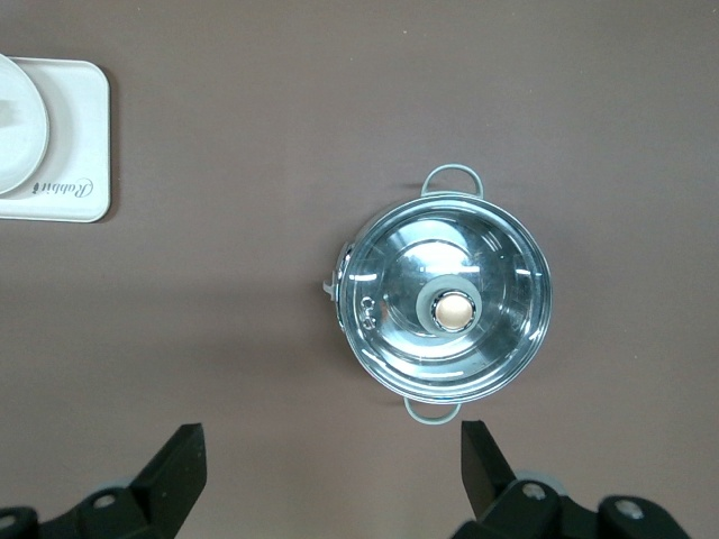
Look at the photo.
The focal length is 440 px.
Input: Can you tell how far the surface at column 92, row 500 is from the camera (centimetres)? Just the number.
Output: 10.3
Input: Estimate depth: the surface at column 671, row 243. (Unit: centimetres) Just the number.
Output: 61.0
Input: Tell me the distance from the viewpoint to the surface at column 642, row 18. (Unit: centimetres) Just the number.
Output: 58.0
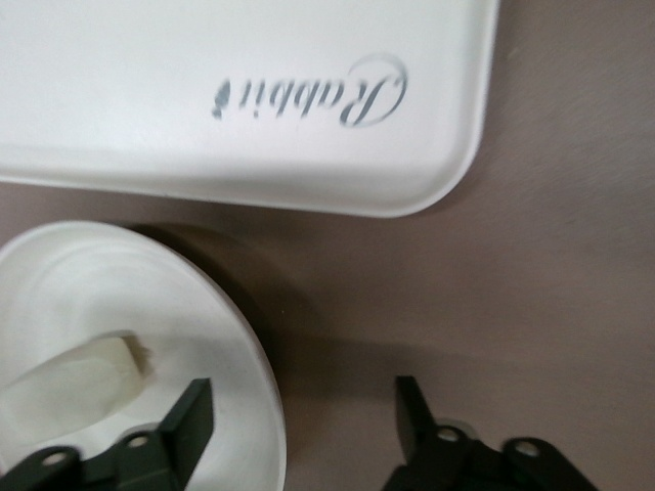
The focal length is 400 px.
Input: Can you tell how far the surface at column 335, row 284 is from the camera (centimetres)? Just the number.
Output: 18.2
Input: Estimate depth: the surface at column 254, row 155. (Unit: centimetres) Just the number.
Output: 17.9
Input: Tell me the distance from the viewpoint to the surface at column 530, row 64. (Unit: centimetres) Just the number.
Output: 14.5
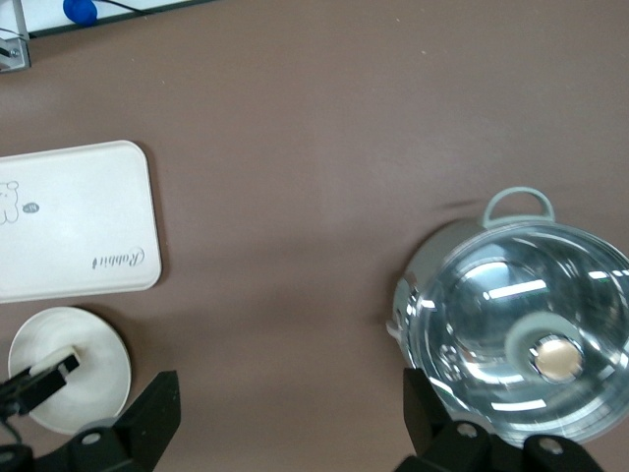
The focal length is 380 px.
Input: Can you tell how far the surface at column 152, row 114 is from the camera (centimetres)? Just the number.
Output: 54.8
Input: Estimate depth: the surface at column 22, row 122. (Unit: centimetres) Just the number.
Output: 57.0
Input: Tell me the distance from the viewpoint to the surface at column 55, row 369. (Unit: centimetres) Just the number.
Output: 53.6
